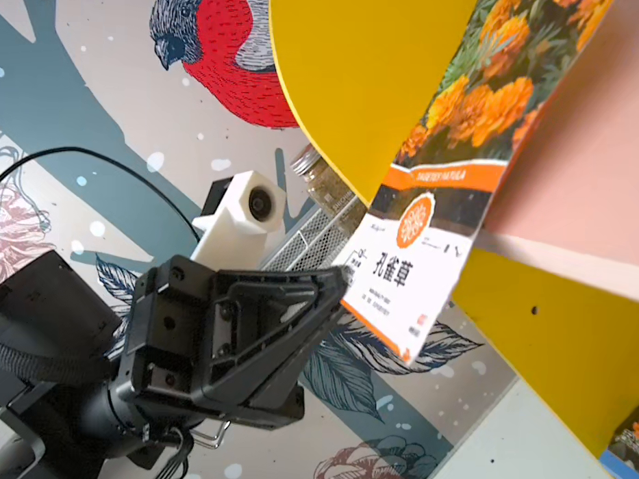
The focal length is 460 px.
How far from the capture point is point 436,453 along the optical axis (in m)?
0.706

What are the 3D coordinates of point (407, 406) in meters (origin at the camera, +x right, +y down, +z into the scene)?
(0.138, 0.239, 0.690)

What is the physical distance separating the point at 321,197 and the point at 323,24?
0.853 ft

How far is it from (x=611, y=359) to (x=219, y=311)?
0.917 feet

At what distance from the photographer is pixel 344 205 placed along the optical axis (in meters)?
0.508

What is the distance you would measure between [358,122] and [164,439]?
197 mm

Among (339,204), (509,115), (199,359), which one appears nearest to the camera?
(509,115)

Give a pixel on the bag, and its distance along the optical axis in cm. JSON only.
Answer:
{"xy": [499, 81], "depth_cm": 16.3}

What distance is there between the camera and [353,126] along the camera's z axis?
0.261 m

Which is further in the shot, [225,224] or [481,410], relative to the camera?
[481,410]

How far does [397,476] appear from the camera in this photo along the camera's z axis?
2.306 ft

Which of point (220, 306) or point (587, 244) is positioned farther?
point (220, 306)

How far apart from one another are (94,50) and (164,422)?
460 millimetres

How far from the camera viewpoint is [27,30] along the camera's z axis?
55.6 centimetres

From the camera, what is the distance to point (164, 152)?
0.595 metres

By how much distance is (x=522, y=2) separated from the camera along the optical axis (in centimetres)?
17.4

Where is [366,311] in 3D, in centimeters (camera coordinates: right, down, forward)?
(2.0, 2.7, 18.6)

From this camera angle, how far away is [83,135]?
1.901 feet
